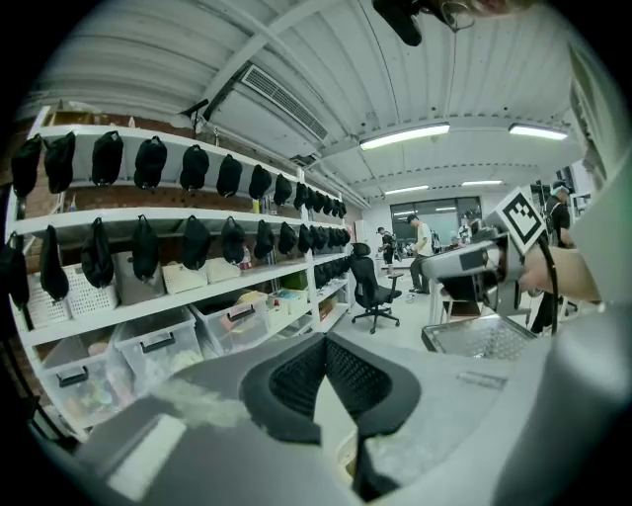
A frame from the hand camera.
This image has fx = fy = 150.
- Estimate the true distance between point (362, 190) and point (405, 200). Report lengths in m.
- 1.559 metres
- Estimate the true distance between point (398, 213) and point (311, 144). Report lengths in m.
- 3.960 metres
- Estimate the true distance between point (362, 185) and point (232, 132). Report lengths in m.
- 3.215 metres
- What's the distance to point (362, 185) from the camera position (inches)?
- 140.7 inches
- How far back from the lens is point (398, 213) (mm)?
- 4512 millimetres
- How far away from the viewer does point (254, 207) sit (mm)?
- 1229 millimetres
